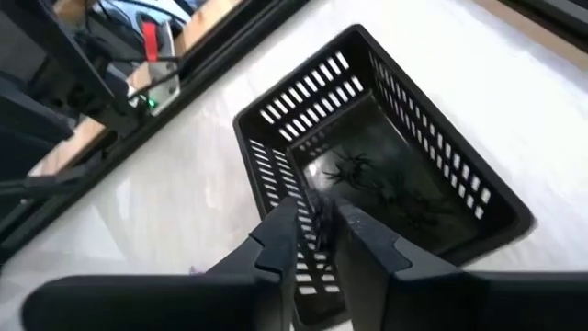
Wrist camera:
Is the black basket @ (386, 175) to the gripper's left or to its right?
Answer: right
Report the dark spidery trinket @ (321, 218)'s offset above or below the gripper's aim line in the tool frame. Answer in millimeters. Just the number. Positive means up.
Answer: -55
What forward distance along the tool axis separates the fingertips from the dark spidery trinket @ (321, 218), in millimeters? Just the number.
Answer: 91
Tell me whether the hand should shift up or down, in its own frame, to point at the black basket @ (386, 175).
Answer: down
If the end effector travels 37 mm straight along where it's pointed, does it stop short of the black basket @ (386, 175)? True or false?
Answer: true
